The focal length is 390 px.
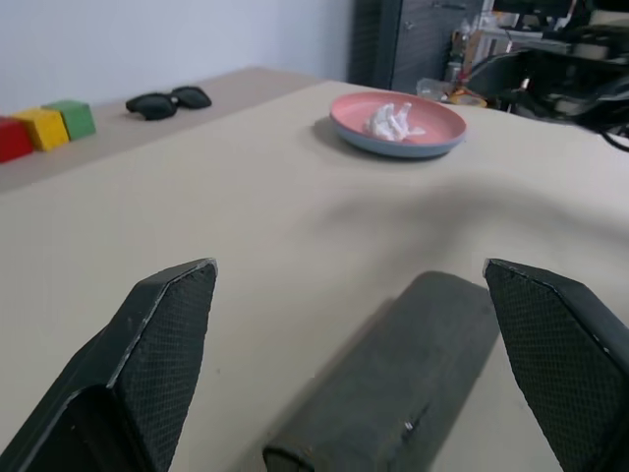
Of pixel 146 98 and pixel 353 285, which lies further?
pixel 146 98

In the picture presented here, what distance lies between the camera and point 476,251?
0.329 meters

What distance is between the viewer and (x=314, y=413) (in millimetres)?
163

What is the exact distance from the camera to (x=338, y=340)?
0.794 feet

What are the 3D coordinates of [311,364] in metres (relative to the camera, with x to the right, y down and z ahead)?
(-0.001, 0.073, 0.227)

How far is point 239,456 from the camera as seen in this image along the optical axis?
18.1 centimetres

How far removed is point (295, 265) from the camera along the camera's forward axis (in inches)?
11.81

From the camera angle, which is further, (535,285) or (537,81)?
(537,81)

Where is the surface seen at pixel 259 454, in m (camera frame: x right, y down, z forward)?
(-0.025, 0.102, 0.183)

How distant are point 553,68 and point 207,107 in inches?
20.14

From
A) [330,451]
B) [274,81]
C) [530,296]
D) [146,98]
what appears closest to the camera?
[530,296]

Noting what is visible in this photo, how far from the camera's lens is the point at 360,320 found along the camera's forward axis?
25.8cm

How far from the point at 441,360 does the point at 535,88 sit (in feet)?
0.700

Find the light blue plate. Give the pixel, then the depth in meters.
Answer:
[387, 147], 0.468 meters

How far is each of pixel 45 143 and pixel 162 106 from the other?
173 mm

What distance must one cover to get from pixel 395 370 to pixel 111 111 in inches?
24.04

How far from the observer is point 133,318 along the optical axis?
0.224 ft

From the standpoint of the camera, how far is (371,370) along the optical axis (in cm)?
18.3
